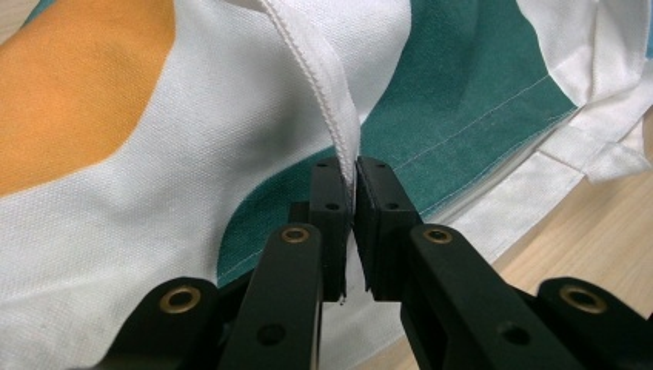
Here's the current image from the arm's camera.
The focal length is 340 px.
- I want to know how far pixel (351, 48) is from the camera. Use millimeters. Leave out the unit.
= 145
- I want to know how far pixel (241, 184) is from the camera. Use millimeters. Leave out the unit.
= 144
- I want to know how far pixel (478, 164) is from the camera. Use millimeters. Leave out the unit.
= 169
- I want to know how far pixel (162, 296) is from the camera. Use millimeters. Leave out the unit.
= 61
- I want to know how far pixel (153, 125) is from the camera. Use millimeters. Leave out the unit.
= 130
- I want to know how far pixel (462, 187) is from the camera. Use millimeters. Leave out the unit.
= 163
